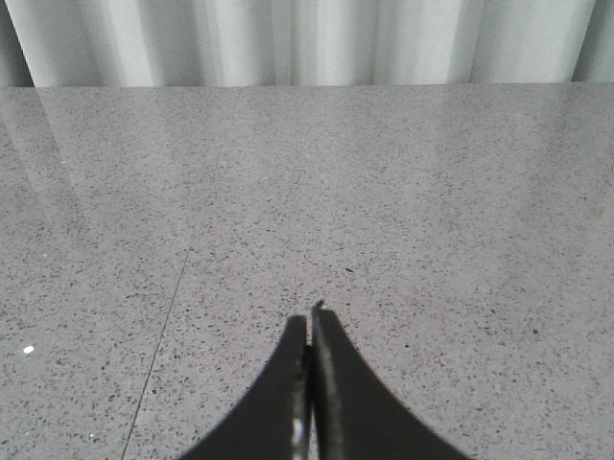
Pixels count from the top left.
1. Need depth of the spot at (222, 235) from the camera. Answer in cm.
approx. 38.2 centimeters
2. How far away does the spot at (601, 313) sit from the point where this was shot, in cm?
approx. 31.3 centimeters
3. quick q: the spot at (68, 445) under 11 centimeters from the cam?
no
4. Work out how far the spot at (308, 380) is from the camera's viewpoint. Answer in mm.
approx. 86 millimeters
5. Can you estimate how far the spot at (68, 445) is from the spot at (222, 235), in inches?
approx. 7.1 inches
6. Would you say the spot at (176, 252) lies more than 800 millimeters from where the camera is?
no
